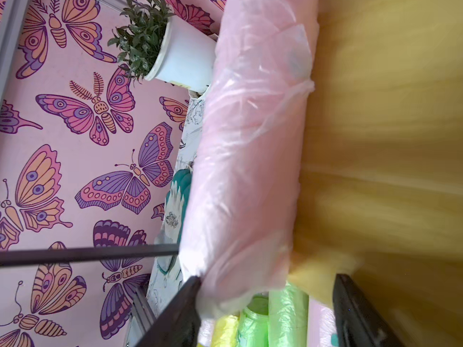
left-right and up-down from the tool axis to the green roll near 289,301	right by 24 mm, then down by 178 mm
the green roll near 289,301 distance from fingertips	213 mm
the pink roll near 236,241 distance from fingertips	23 mm
